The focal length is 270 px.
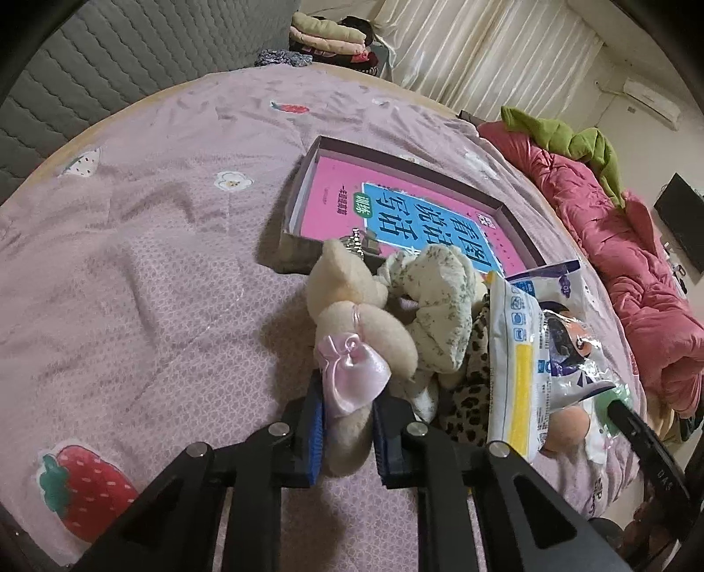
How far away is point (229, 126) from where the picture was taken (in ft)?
0.926

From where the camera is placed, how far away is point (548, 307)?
16.6cm

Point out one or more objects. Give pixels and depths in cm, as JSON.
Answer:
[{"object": "cream plush toy", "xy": [352, 317], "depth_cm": 11.2}, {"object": "flowered cloth toy", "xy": [434, 299], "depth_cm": 11.6}, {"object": "pink satin bow", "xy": [352, 379], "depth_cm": 9.7}, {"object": "snack bag", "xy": [568, 339], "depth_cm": 14.6}]

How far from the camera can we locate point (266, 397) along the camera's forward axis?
5.00 inches

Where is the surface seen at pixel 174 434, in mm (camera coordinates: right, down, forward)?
(-84, 61, 100)

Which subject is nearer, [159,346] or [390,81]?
[159,346]

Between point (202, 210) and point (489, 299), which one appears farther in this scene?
point (202, 210)

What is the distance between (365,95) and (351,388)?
792mm

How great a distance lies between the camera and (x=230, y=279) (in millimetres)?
153

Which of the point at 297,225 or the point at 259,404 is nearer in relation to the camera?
the point at 259,404

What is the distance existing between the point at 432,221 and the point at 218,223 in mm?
224

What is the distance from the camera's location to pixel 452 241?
0.900 ft

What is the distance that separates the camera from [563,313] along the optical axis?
0.530 feet

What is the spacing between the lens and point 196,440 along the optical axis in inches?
4.04

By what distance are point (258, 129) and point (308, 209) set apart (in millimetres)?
193

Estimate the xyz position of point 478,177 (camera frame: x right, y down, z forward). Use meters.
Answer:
(0.255, -0.257, 0.445)

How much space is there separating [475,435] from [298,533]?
0.099 meters

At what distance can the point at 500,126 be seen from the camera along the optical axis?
79.1 centimetres
